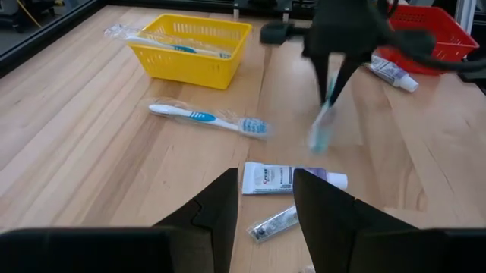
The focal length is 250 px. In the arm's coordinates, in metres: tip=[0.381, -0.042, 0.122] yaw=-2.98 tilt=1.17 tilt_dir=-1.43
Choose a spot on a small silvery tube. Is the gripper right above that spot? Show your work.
Small silvery tube: pixel (273, 223)
Spot straight below the gripper: below the picture
Offset right in the picture ≈ 0.020 m
Offset up in the picture ≈ 0.040 m
Picture right, in the arm's axes = (cos(yaw), sin(yaw)) = (cos(-2.98), sin(-2.98)) = (-0.987, -0.161)
Picture up, in the arm's axes = (-sin(yaw), cos(yaw)) = (0.161, -0.987)
Move = offset right * picture right + offset up * picture up = 0.020 * (-0.987, -0.161) + 0.040 * (0.161, -0.987) = (-0.013, -0.043) m
Target = tip + move = (0.381, -0.042) + (-0.013, -0.043) = (0.368, -0.085) m
Distance to move = sqrt((-0.013)^2 + (-0.043)^2) = 0.045 m
Lined up (within 0.02 m)? 0.045 >= 0.02, so no
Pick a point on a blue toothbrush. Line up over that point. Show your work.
Blue toothbrush: pixel (209, 119)
Spot straight below the gripper: below the picture
Offset right in the picture ≈ -0.050 m
Offset up in the picture ≈ 0.168 m
Picture right, in the arm's axes = (cos(yaw), sin(yaw)) = (cos(-2.98), sin(-2.98)) = (-0.987, -0.161)
Picture up, in the arm's axes = (-sin(yaw), cos(yaw)) = (0.161, -0.987)
Move = offset right * picture right + offset up * picture up = -0.050 * (-0.987, -0.161) + 0.168 * (0.161, -0.987) = (0.076, -0.158) m
Target = tip + move = (0.381, -0.042) + (0.076, -0.158) = (0.457, -0.200) m
Distance to move = sqrt(0.076^2 + (-0.158)^2) = 0.175 m
Already lined up (within 0.02 m)? 0.175 >= 0.02, so no
